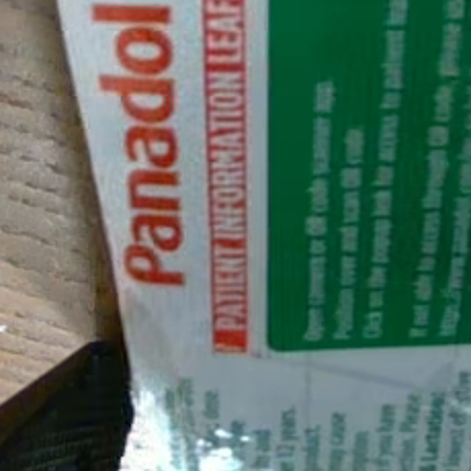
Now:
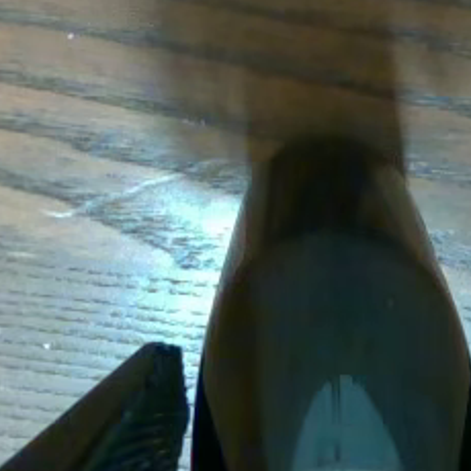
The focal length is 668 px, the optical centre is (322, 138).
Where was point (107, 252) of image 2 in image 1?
out of view
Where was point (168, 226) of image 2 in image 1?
out of view
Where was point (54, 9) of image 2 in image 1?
out of view
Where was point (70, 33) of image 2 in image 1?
out of view
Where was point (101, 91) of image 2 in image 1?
out of view
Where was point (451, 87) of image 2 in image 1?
out of view
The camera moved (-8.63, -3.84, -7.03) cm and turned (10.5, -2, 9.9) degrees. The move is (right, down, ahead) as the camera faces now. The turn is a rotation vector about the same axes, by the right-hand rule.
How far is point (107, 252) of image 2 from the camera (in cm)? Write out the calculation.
In image 1: out of view, so can't triangulate
Estimated depth ≈ 14.4 cm
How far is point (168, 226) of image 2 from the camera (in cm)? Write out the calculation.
In image 1: out of view, so can't triangulate
Estimated depth ≈ 14.2 cm
